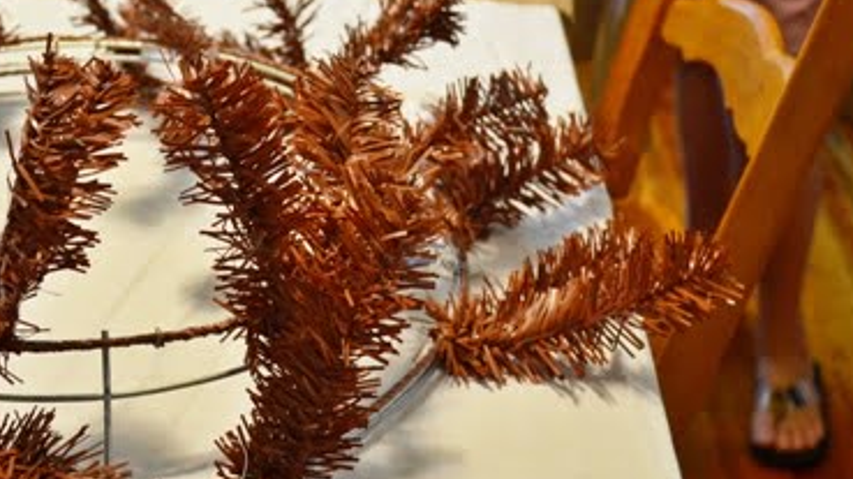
The flip flop sandal seen at 784,406 and the copper colored tinsel seen at 33,220 differ in depth, and the closer of them is the copper colored tinsel.
Measured from the camera, the wooden chair seen at 740,31 is 5 ft away.
